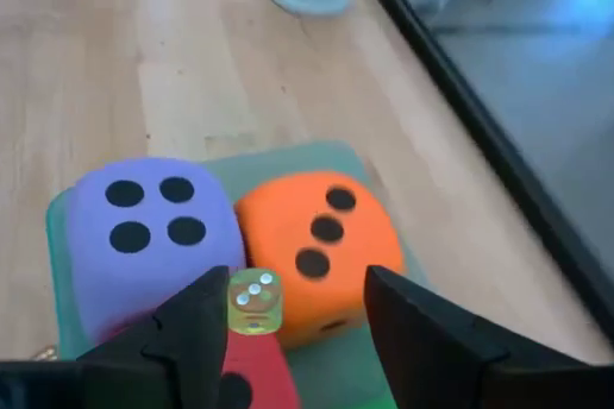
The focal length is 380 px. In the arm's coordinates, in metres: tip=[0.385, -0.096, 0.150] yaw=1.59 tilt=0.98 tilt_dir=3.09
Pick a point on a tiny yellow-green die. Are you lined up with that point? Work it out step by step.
Tiny yellow-green die: pixel (256, 302)
Spot straight below the gripper: (268, 349)
Gap right in the image ≈ -0.011 m
Gap up in the image ≈ -0.006 m, ignoring height (the point only appears above the landing spot because of the viewpoint)
Image right, in the arm's axes = (cos(yaw), sin(yaw)) = (cos(1.59), sin(1.59)) = (-0.019, 1.000)
Image up, in the arm's axes = (-sin(yaw), cos(yaw)) = (-1.000, -0.019)
Move = gap right × image right + gap up × image up = -0.011 × (-0.019, 1.000) + (-0.006) × (-1.000, -0.019) = (0.006, -0.011) m
Target = tip + move = (0.385, -0.096) + (0.006, -0.011) = (0.391, -0.107) m
Length of the move = √(0.006² + (-0.011)²) = 0.013 m
Lined up (within 0.02 m)? 0.013 < 0.02, so yes
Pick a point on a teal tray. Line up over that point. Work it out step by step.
Teal tray: pixel (334, 161)
Spot straight below the gripper: (268, 349)
Gap right in the image ≈ 0.043 m
Gap up in the image ≈ 0.120 m
Image right, in the arm's axes = (cos(yaw), sin(yaw)) = (cos(1.59), sin(1.59)) = (-0.019, 1.000)
Image up, in the arm's axes = (-sin(yaw), cos(yaw)) = (-1.000, -0.019)
Move = gap right × image right + gap up × image up = 0.043 × (-0.019, 1.000) + 0.120 × (-1.000, -0.019) = (-0.121, 0.041) m
Target = tip + move = (0.385, -0.096) + (-0.121, 0.041) = (0.264, -0.055) m
Length of the move = √((-0.121)² + 0.041²) = 0.128 m
Lined up before the move (within 0.02 m)? 0.128 ≥ 0.02, so no
